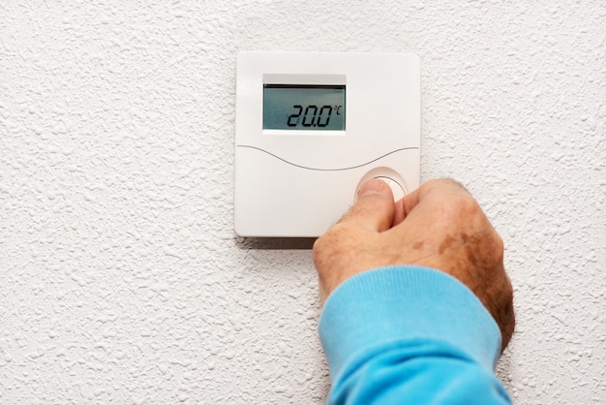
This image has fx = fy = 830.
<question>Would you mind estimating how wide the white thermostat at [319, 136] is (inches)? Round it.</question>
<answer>about 4 inches</answer>
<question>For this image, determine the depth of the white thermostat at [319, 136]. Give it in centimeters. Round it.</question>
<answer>about 46 centimeters</answer>
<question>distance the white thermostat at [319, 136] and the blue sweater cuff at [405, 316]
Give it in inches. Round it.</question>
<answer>about 5 inches</answer>
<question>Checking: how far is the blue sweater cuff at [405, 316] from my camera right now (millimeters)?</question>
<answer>about 364 millimeters</answer>
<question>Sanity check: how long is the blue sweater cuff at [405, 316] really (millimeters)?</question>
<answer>about 76 millimeters</answer>
